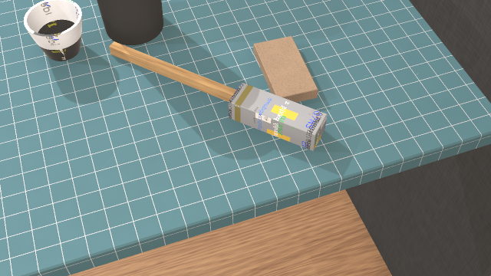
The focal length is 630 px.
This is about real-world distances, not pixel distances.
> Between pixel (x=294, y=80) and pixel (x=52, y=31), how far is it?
356 mm.
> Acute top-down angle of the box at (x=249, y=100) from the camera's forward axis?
63°.
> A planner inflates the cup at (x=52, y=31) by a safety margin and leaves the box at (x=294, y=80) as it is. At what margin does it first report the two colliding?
237 mm.
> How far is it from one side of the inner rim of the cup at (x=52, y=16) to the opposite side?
69 mm.
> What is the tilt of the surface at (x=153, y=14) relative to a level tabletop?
88°.
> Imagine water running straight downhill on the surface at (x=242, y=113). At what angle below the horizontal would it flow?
90°.
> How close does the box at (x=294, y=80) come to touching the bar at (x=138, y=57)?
44 mm.
